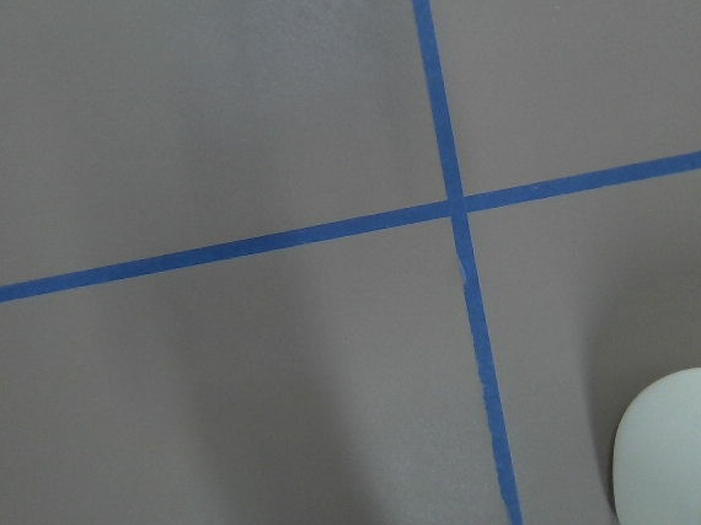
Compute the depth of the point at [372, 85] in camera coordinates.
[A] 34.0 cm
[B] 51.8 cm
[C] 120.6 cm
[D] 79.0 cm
A
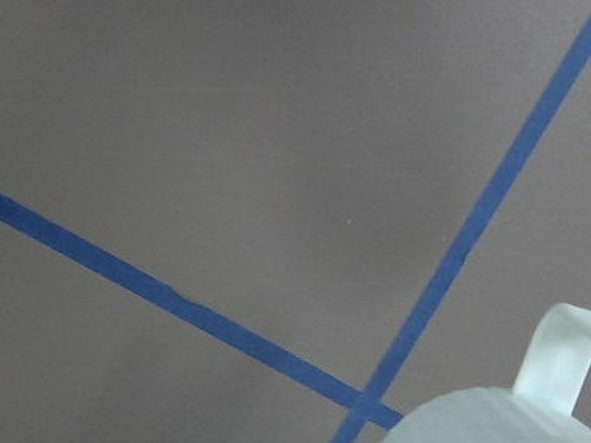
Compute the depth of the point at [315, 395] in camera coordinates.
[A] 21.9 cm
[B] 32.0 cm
B
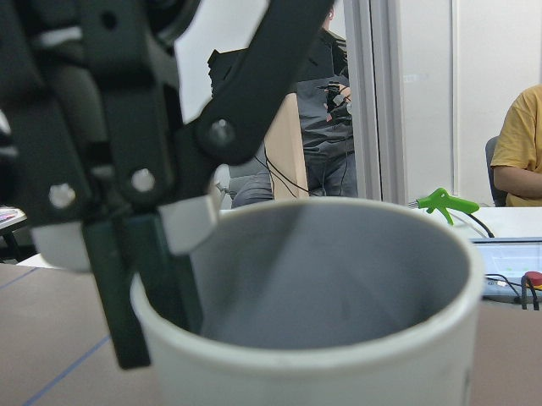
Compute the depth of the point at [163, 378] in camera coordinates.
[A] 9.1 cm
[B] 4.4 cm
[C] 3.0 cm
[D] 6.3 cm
A
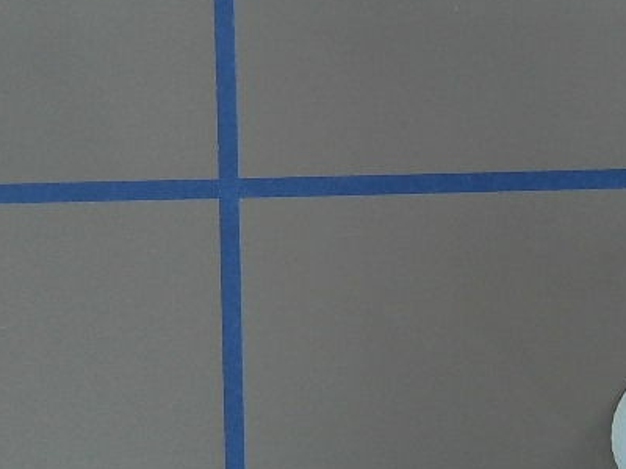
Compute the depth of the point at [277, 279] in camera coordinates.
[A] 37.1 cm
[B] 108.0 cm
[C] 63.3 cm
A
